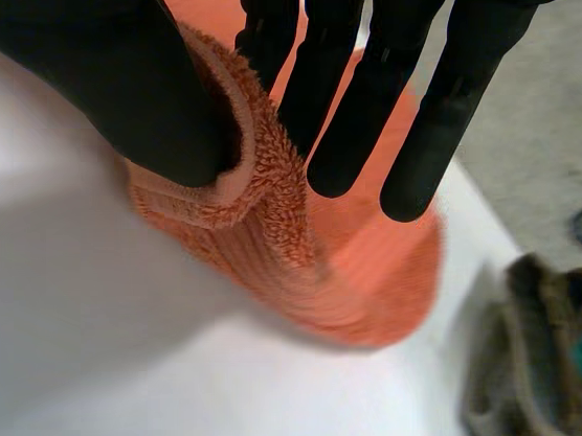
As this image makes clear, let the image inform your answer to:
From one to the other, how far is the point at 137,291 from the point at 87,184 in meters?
0.04

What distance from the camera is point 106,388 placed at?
12.1cm

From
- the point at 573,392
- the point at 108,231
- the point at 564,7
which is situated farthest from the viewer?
the point at 564,7

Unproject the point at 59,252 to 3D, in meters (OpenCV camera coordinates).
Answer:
(-0.075, 0.011, 0.130)

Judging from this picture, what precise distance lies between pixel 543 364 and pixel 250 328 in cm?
17.8

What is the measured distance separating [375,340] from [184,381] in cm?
11.1

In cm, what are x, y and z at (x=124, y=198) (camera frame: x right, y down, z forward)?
(-6.5, -0.8, 15.8)

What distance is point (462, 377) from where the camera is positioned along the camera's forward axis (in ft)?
0.89

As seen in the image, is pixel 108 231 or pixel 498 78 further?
pixel 498 78

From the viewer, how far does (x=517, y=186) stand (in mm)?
572

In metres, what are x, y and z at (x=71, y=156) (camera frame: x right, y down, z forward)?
(-0.082, -0.023, 0.151)

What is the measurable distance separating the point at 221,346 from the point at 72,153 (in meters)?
0.09

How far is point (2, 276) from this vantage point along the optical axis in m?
0.12

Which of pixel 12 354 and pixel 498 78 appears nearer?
pixel 12 354

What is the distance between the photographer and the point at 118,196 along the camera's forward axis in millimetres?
157

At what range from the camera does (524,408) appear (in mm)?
225

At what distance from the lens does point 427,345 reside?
0.26 metres

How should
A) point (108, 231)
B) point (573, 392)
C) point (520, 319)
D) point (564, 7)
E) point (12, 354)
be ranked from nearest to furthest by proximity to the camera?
point (12, 354)
point (108, 231)
point (573, 392)
point (520, 319)
point (564, 7)

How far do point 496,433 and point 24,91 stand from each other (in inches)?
10.89

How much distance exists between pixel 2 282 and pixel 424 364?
0.718ft

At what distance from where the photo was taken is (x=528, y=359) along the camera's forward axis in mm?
244

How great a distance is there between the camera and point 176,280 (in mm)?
156

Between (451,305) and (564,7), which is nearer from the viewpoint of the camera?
(451,305)
